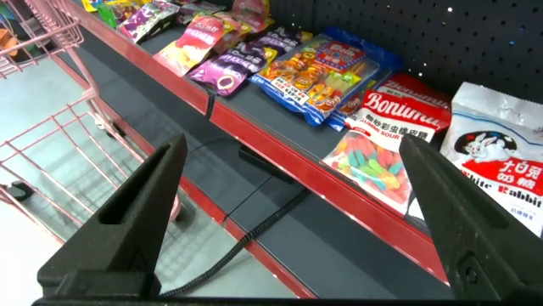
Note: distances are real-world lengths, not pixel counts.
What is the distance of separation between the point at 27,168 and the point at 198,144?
678 mm

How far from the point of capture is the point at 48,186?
39.58 inches

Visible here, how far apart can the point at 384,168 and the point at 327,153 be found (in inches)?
3.21

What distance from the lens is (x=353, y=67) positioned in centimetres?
48.9

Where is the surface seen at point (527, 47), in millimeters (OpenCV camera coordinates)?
(368, -152, 406)

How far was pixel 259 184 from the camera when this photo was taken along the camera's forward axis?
876mm

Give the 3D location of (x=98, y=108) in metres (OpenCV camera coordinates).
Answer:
(-0.640, -0.165, 1.040)

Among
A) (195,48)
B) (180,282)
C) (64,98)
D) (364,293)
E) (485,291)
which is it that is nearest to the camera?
(485,291)

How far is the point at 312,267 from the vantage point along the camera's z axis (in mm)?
721

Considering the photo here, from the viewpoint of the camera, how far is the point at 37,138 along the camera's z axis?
3.769 feet

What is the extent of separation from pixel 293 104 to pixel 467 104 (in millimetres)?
249

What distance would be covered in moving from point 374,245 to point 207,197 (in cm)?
49.2

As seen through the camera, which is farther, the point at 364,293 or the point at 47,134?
the point at 47,134

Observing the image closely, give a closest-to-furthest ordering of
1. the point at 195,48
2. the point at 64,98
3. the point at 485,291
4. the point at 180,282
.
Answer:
1. the point at 485,291
2. the point at 195,48
3. the point at 180,282
4. the point at 64,98

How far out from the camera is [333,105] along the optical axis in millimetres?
432

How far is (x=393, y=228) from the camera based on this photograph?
1.198 ft

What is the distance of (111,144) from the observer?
109.3 centimetres

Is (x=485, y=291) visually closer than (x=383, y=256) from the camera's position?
Yes

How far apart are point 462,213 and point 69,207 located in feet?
3.76

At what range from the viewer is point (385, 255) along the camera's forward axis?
2.365ft

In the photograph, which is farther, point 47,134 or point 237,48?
point 47,134

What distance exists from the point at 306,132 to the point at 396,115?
0.432 feet

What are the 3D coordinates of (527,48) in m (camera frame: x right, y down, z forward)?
(0.368, -0.151, 0.407)
